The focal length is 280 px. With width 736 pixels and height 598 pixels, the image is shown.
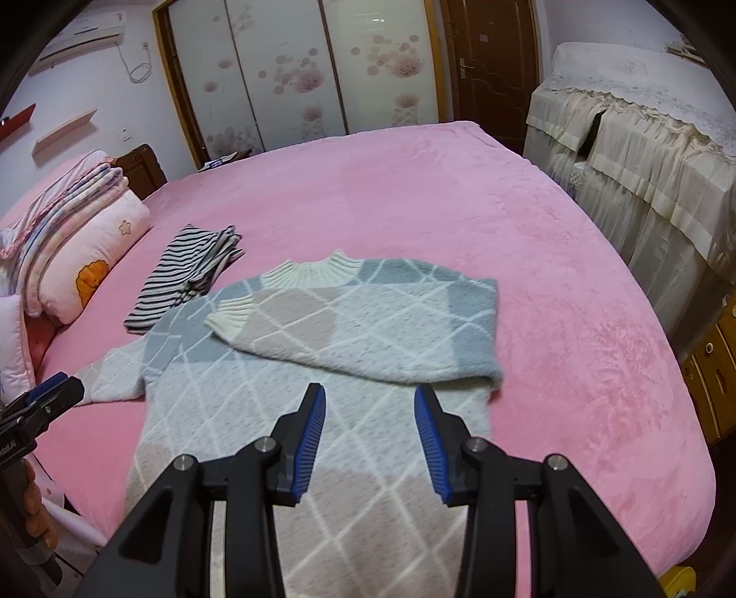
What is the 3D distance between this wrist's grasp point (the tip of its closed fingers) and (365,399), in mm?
168

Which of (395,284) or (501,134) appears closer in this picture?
(395,284)

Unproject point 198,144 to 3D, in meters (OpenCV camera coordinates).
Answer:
(-1.541, -1.560, 1.846)

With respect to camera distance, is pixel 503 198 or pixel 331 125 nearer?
pixel 503 198

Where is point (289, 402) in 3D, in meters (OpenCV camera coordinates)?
(-0.090, 0.094, 0.297)

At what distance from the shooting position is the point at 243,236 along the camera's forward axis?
0.628 metres

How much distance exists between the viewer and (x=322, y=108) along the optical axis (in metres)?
1.673

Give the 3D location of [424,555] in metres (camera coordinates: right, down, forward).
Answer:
(0.047, 0.204, 0.175)

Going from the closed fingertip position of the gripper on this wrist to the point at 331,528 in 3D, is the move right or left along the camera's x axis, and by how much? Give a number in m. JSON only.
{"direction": "left", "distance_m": 0.036}

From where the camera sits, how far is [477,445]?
0.077 m

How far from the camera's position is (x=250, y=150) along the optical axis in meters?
1.865

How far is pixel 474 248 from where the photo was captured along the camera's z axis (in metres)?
0.430

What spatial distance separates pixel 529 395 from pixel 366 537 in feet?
0.711

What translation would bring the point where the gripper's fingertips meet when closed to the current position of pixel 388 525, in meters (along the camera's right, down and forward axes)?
(0.015, 0.146, 0.070)

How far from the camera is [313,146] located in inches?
48.34

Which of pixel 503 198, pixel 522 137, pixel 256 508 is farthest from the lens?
pixel 522 137

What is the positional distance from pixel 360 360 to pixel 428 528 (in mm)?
192

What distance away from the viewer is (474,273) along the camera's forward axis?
1.281ft

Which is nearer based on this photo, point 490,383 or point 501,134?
point 490,383

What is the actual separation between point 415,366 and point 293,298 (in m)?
0.211

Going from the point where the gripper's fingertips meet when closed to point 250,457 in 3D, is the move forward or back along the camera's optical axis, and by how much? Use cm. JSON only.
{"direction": "back", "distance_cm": 5.8}

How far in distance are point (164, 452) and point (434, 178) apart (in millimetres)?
791

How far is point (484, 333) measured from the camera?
296 millimetres

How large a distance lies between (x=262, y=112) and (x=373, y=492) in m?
2.456

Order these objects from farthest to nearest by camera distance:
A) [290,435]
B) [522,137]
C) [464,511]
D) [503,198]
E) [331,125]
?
1. [522,137]
2. [331,125]
3. [503,198]
4. [464,511]
5. [290,435]

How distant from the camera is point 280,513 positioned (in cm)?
21.4

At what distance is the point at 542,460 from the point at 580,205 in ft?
4.091
